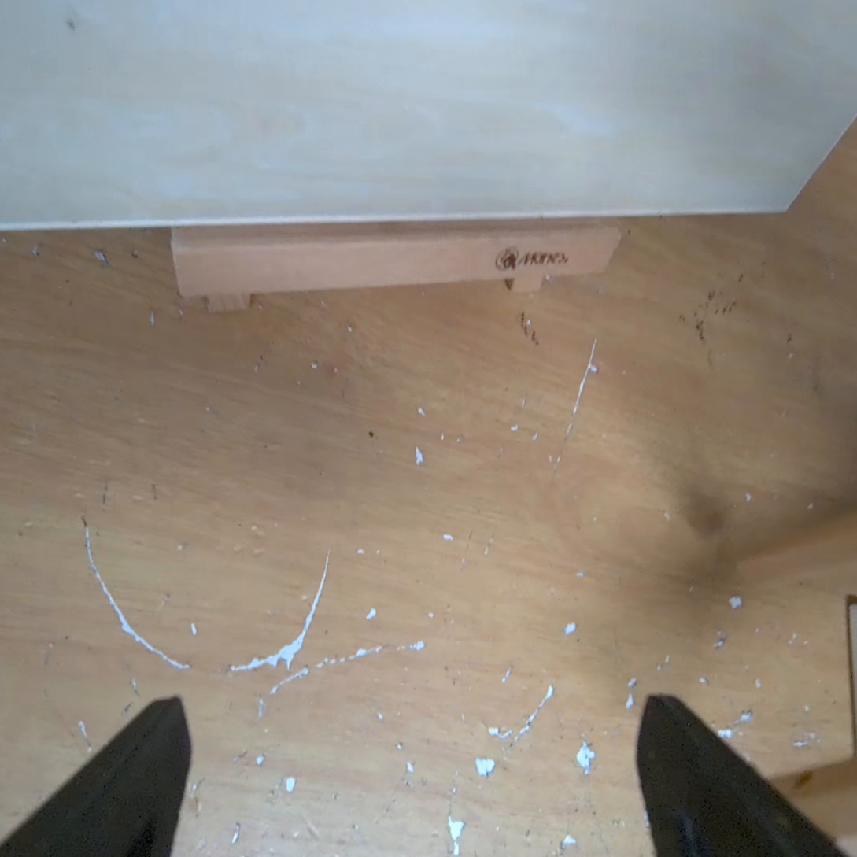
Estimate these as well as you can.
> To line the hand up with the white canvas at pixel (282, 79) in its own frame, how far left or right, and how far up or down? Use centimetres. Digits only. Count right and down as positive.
[-3.8, -10.4]
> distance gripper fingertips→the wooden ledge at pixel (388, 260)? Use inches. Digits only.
6.5
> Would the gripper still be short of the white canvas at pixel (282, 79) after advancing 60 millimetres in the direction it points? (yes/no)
yes
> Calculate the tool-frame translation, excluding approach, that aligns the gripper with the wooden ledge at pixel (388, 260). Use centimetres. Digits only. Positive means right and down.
[-0.5, -4.7]
